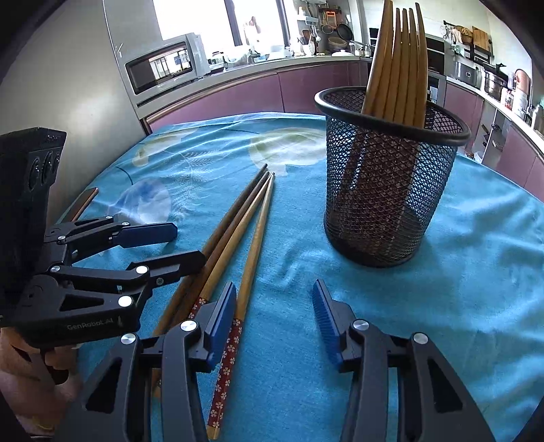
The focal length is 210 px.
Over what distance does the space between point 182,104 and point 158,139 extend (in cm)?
32.5

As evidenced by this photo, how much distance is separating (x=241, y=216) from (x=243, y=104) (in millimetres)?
859

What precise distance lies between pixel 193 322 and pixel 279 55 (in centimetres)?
207.8

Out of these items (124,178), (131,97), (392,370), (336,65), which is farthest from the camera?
(336,65)

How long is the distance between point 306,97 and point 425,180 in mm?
1375

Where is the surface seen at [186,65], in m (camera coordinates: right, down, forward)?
(-0.376, -0.743, 0.624)

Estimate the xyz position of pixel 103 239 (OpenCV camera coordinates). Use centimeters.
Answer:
(-13.6, 0.3, 12.7)

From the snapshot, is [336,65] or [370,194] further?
[336,65]

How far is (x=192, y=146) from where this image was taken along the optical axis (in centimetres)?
31.2

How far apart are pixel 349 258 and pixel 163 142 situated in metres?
0.427

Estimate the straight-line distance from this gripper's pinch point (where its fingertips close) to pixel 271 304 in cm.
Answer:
0.8

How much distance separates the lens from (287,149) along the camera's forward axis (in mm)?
248

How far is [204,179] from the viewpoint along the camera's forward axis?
0.763ft

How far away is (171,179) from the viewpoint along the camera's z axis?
0.252 m

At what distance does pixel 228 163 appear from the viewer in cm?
24.8

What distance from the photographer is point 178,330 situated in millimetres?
69

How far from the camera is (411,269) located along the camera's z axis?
12.1 cm

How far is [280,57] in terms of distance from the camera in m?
1.363

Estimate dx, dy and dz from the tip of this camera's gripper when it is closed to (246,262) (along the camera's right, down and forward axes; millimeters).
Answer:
(-20, -17, 17)

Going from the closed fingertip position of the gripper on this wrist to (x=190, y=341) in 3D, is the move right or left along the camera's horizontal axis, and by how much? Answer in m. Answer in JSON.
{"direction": "left", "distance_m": 0.032}

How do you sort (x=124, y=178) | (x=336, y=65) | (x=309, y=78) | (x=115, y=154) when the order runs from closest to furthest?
(x=124, y=178)
(x=115, y=154)
(x=309, y=78)
(x=336, y=65)

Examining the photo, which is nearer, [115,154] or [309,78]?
[115,154]

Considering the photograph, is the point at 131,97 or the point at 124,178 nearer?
the point at 124,178

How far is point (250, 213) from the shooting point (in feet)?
0.578

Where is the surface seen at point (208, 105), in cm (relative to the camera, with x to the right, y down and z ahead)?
(-25.3, -51.4, 68.0)

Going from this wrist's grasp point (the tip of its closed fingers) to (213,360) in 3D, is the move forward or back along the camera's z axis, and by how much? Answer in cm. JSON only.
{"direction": "back", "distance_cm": 6.7}
